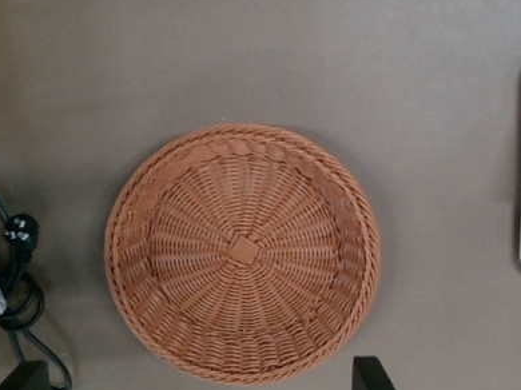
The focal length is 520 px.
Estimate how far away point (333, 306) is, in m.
0.589
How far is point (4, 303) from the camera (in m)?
0.529
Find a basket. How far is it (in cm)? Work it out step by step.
Position in the image: (242, 241)
Edge pixels: (104, 254), (378, 254)
Size in pixels = 378 - 104 = 274 px
Actual size ≈ 29.0 cm
Distance = focal length * actual size / size in pixels = 520 * 29.0 / 274 = 55.0 cm
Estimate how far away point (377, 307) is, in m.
0.623
